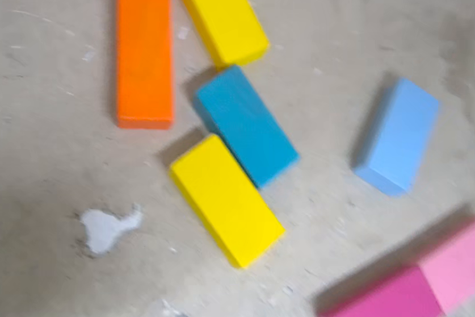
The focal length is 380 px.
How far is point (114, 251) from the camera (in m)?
0.192
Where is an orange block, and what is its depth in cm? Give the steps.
Position in the image: (143, 83)
Edge pixels: (117, 41), (171, 41)
Span in pixels = 171 − 117 = 54 px
Real span ≈ 2.8 cm
Distance = focal length × real span ÷ span in pixels = 380 × 2.8 ÷ 54 = 19.7 cm
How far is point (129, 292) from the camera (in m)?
0.190
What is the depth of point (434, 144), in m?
0.241
